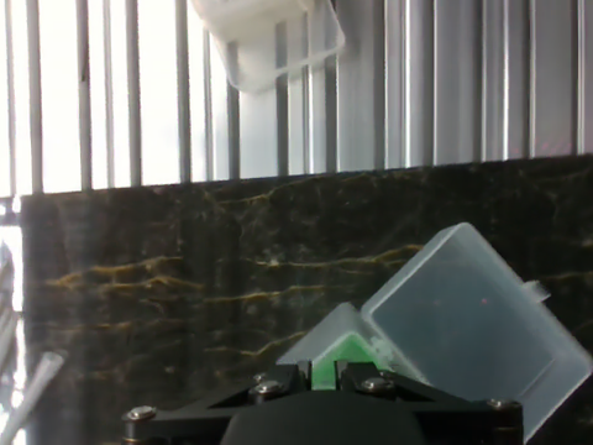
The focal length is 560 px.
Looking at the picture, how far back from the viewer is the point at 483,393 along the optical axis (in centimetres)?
41.2

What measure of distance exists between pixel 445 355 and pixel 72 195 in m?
0.321

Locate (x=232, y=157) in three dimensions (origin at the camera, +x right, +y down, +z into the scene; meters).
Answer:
(-0.052, -0.053, 0.459)

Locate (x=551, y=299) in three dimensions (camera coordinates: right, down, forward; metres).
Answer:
(0.209, 0.063, 0.448)

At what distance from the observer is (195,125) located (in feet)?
1.508

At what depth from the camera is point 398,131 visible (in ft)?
1.477

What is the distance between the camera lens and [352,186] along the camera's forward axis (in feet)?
1.486

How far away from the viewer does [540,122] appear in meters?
0.443

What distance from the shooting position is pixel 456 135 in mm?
448

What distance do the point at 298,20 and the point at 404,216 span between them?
180mm

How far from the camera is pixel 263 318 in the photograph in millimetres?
461

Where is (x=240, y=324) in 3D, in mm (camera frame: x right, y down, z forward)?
(-46, 84, 462)

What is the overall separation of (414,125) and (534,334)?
0.185 metres

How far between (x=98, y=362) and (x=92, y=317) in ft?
0.124

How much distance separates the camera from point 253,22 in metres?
0.442

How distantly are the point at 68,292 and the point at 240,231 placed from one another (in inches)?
5.79

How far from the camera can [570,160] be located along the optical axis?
442 mm

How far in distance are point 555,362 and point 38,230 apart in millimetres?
406
